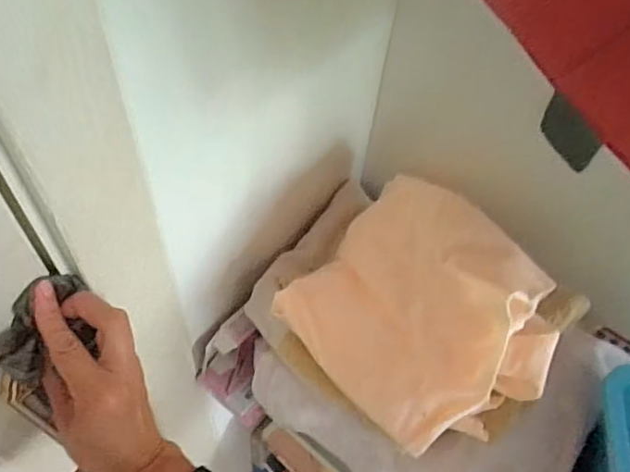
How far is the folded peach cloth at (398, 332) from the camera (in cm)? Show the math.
Edge pixels: (357, 215), (538, 398)
Physical span ≈ 21.2 cm
Span in pixels = √((538 - 357)² + (398 - 215)²) = 257 px
Focal length ≈ 590 px
Distance from the camera = focal length × physical span / span in pixels = 590 × 21.2 / 257 = 48.7 cm
